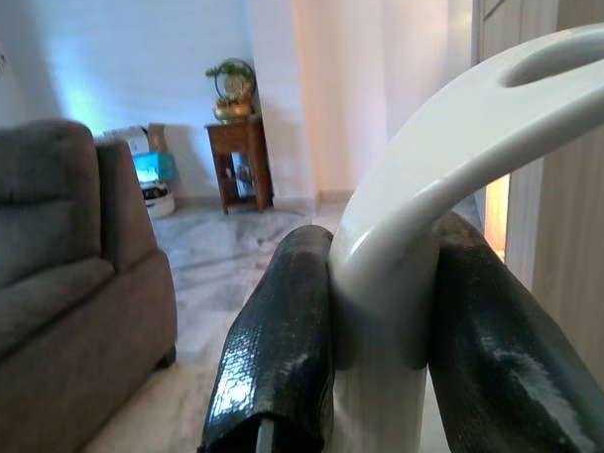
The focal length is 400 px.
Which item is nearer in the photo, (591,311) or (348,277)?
(348,277)

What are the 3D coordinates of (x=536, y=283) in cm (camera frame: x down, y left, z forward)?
(13.2, -53.6, 91.2)

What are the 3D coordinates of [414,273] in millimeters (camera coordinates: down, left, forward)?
(8, -18, 66)

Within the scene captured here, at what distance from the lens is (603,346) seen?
0.92 metres

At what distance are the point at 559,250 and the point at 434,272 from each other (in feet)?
3.17

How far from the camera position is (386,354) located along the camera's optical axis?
7.5 cm

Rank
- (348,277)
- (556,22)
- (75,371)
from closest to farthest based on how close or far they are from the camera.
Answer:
(348,277) → (556,22) → (75,371)

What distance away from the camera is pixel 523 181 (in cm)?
104.2

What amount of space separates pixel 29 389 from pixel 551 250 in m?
1.19

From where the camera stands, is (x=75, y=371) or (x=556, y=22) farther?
(x=75, y=371)

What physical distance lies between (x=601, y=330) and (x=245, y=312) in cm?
111.3

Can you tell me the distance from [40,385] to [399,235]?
110.0cm

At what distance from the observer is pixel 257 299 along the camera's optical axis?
0.07 metres

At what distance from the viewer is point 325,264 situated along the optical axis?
7.4 cm

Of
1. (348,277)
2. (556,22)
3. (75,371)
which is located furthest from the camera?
(75,371)

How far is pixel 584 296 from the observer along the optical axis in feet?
2.92

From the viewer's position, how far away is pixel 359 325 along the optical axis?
7.1 centimetres

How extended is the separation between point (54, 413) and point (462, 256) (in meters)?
1.16

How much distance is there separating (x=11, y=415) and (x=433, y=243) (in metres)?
1.08

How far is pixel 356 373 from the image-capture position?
8.0cm

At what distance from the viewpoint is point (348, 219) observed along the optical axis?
0.07 meters

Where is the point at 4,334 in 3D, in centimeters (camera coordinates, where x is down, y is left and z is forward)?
(22.6, 62.0, 84.1)

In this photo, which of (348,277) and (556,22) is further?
(556,22)
